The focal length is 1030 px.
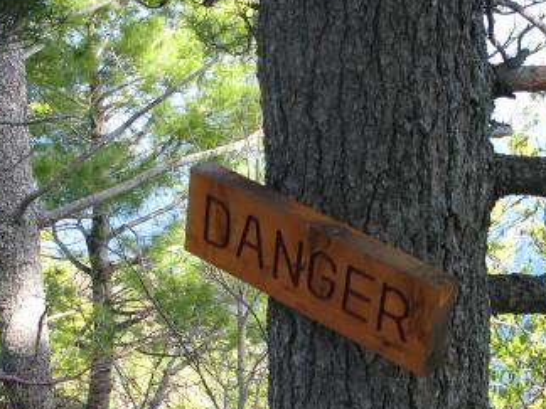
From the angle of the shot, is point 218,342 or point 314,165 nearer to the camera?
point 314,165

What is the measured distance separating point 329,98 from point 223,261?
30 cm

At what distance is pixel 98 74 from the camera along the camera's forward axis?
8813 mm

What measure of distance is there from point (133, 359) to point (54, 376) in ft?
4.18

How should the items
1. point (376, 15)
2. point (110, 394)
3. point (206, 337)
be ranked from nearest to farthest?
point (376, 15) < point (206, 337) < point (110, 394)

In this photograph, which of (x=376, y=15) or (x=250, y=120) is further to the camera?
(x=250, y=120)

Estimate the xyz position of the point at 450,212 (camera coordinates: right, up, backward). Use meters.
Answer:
(0.27, -0.01, -1.59)

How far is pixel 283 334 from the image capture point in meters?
1.63

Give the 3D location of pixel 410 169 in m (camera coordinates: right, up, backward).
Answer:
(0.21, 0.05, -1.56)

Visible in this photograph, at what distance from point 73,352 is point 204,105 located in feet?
7.80

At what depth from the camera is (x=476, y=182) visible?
5.35 ft

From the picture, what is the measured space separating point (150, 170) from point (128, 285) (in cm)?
111

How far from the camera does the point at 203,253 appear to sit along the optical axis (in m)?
1.63

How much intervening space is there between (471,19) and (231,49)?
3.75m

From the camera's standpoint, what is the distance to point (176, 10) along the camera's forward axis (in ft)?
27.9

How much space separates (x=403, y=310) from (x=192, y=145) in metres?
7.13

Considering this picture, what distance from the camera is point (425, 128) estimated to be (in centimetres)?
157

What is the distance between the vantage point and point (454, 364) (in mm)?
1592

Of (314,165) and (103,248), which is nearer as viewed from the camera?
(314,165)

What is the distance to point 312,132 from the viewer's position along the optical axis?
1589 mm

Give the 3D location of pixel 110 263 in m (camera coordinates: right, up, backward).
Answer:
(-1.42, -0.52, -9.10)

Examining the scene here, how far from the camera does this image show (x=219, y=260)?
1610mm

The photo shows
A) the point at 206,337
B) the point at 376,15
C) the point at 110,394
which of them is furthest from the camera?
the point at 110,394
